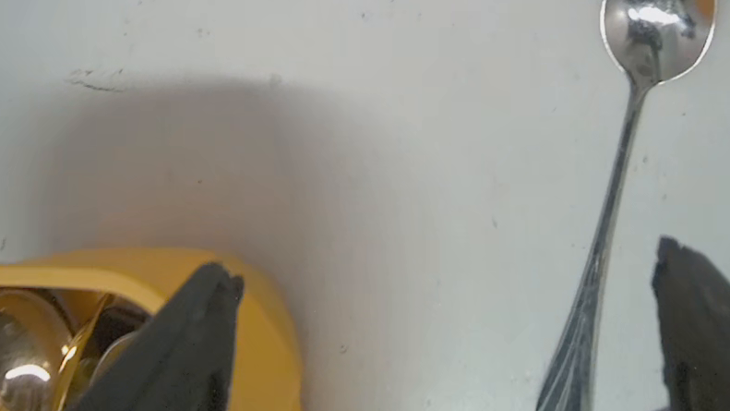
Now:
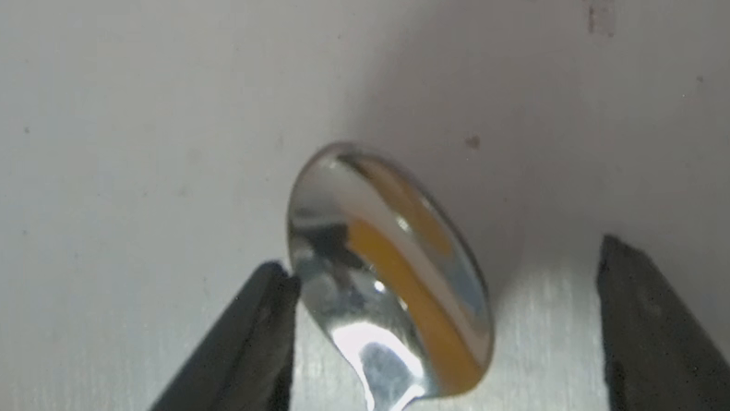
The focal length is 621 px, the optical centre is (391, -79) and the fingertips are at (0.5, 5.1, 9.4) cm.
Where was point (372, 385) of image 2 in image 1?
[632, 79]
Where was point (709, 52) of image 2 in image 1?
out of view
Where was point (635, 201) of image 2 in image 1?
out of view
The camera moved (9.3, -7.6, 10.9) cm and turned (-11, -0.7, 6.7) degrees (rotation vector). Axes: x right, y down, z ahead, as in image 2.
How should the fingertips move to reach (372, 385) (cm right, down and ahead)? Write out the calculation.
In image 1: (632, 79)
Lens distortion: small
With the camera's turn undone = (632, 79) rotated by (11, 0.7, -6.7) degrees = (644, -71)
Shift in y = -71 - 385 = -456 px
Pixels from centre = -71 - (-79) = 8 px
Depth = (focal length × move down - pixels from centre × move ahead) / shift = (621 × (-7.6) - 8 × 10.9) / (-456) = (-4719.6 - 87.2) / (-456) = -4806.8 / (-456) = 10.5 cm
Right of the camera ≈ -0.4 cm
Down from the camera ≈ 7.3 cm
From the fingertips = (right, down, depth) - fingertips = (-0.4, 7.3, 10.5) - (0.5, 5.1, 9.4) = (-0.9, 2.2, 1.1) cm
Is that point where the fingertips would close? no
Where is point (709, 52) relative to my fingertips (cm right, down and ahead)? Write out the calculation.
In image 1: out of view, so can't triangulate
Estimated depth ≈ 9.1 cm
Right of the camera = (x - centre x) × depth / focal length = (709 - 391) × 9.1 / 621 = 4.7 cm
Down from the camera = (y - centre y) × depth / focal length = (52 - (-79)) × 9.1 / 621 = 1.9 cm
From the fingertips = (right, down, depth) - fingertips = (4.7, 1.9, 9.1) - (0.5, 5.1, 9.4) = (4.2, -3.2, -0.3) cm
Is that point where the fingertips would close? no
